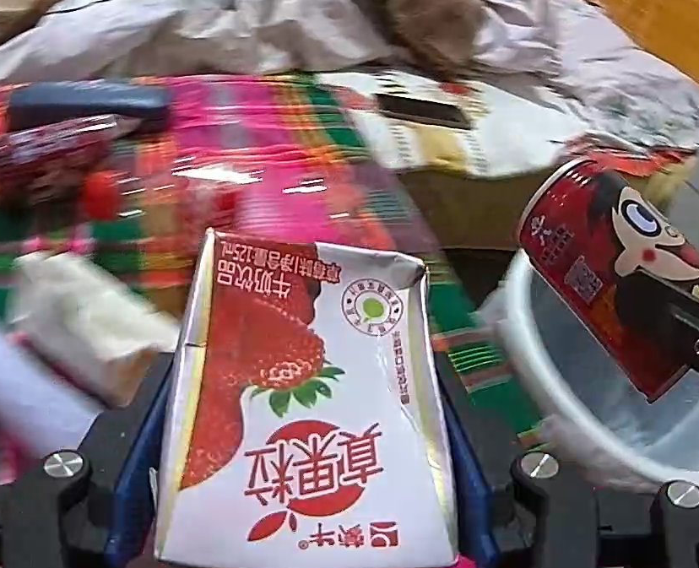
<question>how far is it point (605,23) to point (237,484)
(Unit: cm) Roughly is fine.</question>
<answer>~145 centimeters</answer>
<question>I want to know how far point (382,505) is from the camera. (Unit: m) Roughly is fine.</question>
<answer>~0.08 meters</answer>
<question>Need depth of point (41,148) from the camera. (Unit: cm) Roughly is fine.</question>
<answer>~27 centimeters</answer>
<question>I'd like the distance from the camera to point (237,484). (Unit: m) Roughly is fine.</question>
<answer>~0.08 meters</answer>
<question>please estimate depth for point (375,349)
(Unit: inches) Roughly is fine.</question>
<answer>~4 inches</answer>
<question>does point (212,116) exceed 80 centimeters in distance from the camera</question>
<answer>no</answer>
